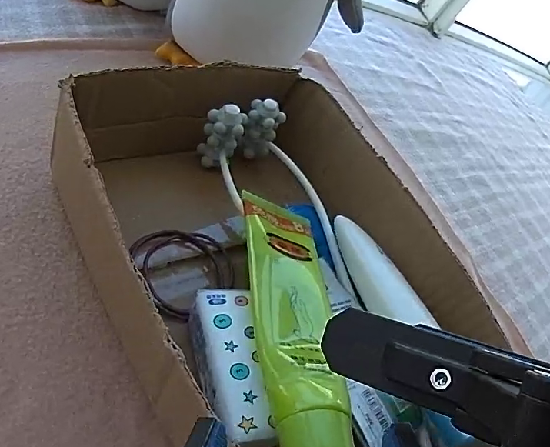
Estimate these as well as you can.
Am I right that the spot at pixel (162, 78) is closer to the camera than the spot at pixel (250, 181), or not? Reply YES or NO.
YES
What's the camera's distance to the spot at pixel (125, 409)?
approximately 188mm
From the camera, how far is the spot at pixel (535, 41)?
approximately 1088mm
